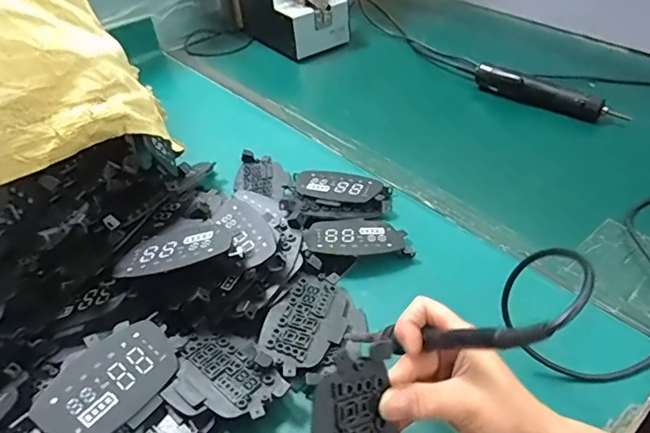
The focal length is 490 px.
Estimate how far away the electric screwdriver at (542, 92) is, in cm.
74.3
